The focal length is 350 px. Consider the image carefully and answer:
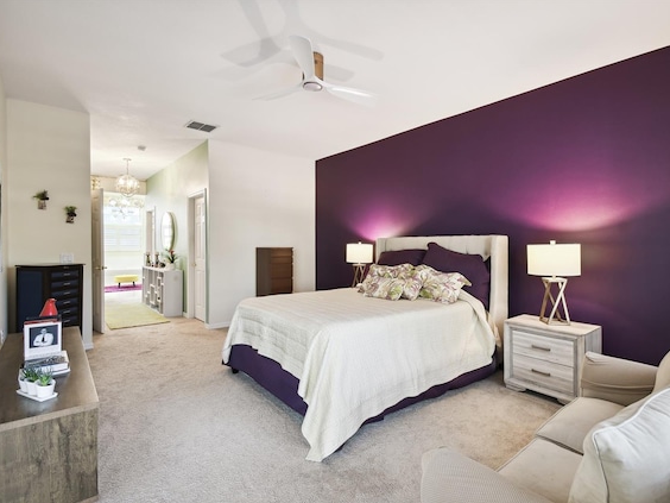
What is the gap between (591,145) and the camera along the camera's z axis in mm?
2934

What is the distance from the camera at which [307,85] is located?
2.62 meters

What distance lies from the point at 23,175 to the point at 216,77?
2.54m

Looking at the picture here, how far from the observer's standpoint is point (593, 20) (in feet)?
7.43

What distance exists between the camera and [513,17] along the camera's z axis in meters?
2.25

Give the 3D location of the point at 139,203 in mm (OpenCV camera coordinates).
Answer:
(-5701, -1393, 10471)

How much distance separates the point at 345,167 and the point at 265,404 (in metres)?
3.91

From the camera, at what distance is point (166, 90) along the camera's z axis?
348cm

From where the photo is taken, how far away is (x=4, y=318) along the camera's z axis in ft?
11.3

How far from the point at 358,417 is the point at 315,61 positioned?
2.55m

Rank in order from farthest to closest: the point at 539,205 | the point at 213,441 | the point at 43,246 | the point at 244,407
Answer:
the point at 43,246
the point at 539,205
the point at 244,407
the point at 213,441

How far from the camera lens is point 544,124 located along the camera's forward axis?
323 cm

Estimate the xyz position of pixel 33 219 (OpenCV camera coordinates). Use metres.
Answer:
(-3.31, -0.35, 3.98)

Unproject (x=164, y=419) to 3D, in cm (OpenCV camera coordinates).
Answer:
(-120, 119, 253)

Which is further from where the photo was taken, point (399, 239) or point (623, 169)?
point (399, 239)

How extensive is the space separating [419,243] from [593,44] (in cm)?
235

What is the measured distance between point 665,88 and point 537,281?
178 cm

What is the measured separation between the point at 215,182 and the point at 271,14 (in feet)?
10.4

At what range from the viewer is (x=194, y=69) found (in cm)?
304

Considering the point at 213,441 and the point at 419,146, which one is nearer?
the point at 213,441

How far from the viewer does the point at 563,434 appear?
144 cm

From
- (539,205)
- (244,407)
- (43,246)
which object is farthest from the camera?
(43,246)

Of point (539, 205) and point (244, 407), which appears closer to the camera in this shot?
point (244, 407)
